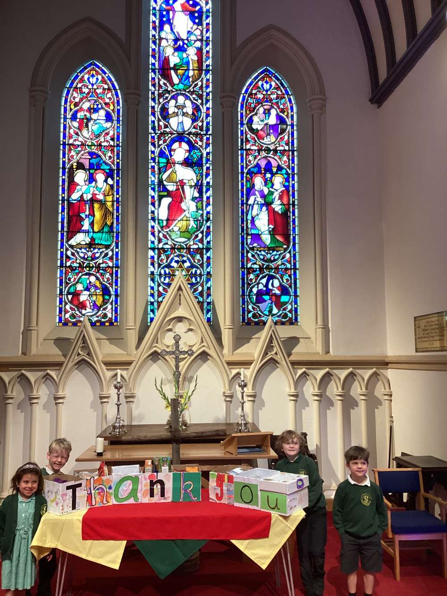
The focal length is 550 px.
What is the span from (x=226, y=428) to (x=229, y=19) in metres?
5.17

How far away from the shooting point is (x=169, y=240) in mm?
6996

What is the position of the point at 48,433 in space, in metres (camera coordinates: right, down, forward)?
(-1.95, 1.51, 6.11)

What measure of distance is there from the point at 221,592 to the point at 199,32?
6618mm

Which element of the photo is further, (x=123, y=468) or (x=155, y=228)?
(x=155, y=228)

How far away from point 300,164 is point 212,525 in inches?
201

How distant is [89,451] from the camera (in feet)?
15.5

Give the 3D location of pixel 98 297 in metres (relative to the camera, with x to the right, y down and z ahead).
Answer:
(-1.55, -0.01, 6.82)

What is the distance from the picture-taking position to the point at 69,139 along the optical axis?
7035 mm

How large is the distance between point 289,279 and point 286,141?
1850mm

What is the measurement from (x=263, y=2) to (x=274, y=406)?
518cm

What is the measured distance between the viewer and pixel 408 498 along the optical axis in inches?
194

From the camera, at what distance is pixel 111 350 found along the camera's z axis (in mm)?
6586

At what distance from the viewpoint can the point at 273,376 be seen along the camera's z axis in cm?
633

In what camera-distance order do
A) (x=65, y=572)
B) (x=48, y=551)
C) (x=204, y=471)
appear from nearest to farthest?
1. (x=48, y=551)
2. (x=65, y=572)
3. (x=204, y=471)

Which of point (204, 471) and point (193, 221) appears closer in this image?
point (204, 471)

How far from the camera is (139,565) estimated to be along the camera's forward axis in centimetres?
437

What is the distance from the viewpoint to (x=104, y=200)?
6.98m

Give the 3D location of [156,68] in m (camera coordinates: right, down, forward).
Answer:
(-0.88, -3.01, 7.21)

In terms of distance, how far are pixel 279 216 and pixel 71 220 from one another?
2.65m

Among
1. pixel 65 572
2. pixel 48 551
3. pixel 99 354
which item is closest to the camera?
pixel 48 551

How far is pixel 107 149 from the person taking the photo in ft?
23.1

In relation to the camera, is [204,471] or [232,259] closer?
[204,471]
